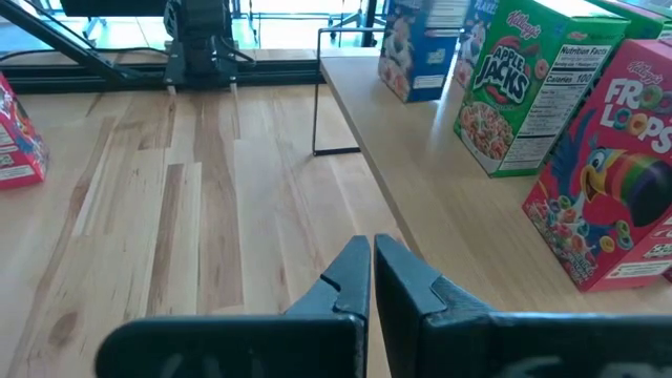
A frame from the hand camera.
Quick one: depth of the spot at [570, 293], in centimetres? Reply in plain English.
Estimated at 19.6 centimetres.

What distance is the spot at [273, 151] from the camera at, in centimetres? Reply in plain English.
Somewhere near 51.0 centimetres.

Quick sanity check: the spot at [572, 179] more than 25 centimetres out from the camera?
nope

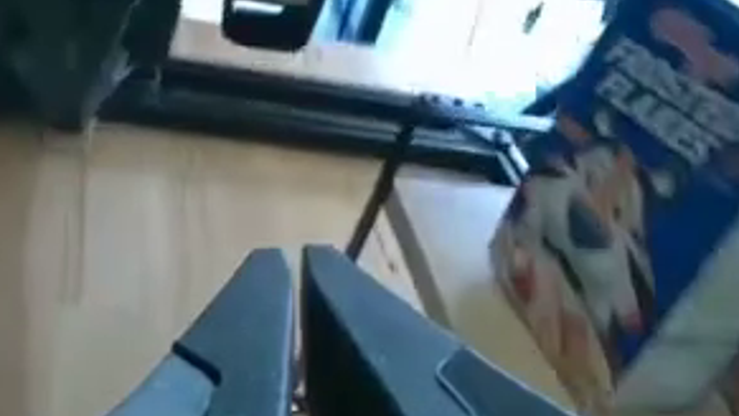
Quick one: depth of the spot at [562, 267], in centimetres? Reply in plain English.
Estimated at 27.6 centimetres.

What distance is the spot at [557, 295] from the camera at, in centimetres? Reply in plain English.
Somewhere near 27.9 centimetres.

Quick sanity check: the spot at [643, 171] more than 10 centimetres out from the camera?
yep

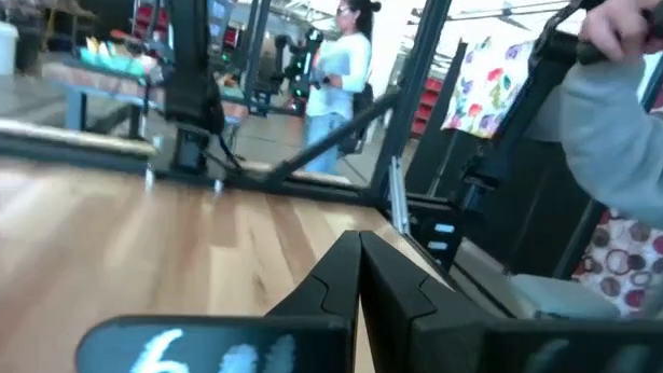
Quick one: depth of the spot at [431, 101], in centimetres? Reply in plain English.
Estimated at 378.3 centimetres.

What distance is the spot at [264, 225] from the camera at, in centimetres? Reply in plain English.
Somewhere near 51.3 centimetres.

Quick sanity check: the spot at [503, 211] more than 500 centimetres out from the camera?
nope

